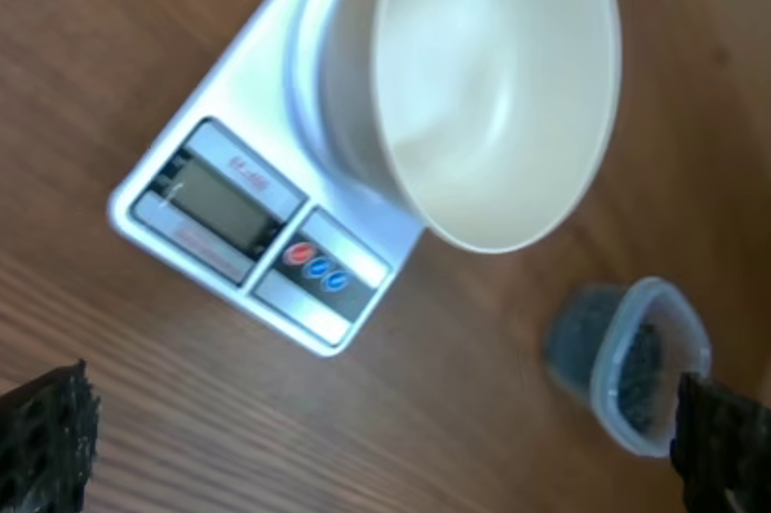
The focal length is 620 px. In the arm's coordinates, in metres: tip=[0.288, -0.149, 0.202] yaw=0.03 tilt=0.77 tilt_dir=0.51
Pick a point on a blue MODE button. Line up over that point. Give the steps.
Blue MODE button: at (338, 281)
Where the gripper would land: (56, 215)
Gap right in the picture ≈ 0.130 m
Gap up in the picture ≈ -0.047 m
Picture right, in the arm's axes = (cos(yaw), sin(yaw)) = (cos(0.03), sin(0.03)) = (1.000, 0.030)
Picture up, in the arm's axes = (-sin(yaw), cos(yaw)) = (-0.030, 1.000)
Move = gap right × picture right + gap up × picture up = 0.130 × (1.000, 0.030) + (-0.047) × (-0.030, 1.000) = (0.131, -0.043) m
New position = tip + move = (0.288, -0.149) + (0.131, -0.043) = (0.419, -0.192) m
Distance to move = √(0.131² + (-0.043)²) = 0.138 m
Lined up already (within 0.02 m)? 0.138 ≥ 0.02, so no
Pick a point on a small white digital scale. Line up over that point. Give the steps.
Small white digital scale: at (239, 203)
Where the gripper would land: (56, 215)
Gap right in the picture ≈ 0.073 m
Gap up in the picture ≈ 0.001 m
Picture right, in the arm's axes = (cos(yaw), sin(yaw)) = (cos(0.03), sin(0.03)) = (1.000, 0.030)
Picture up, in the arm's axes = (-sin(yaw), cos(yaw)) = (-0.030, 1.000)
Move = gap right × picture right + gap up × picture up = 0.073 × (1.000, 0.030) + 0.001 × (-0.030, 1.000) = (0.073, 0.003) m
New position = tip + move = (0.288, -0.149) + (0.073, 0.003) = (0.361, -0.146) m
Distance to move = √(0.073² + 0.003²) = 0.073 m
Lined up already (within 0.02 m)? 0.073 ≥ 0.02, so no
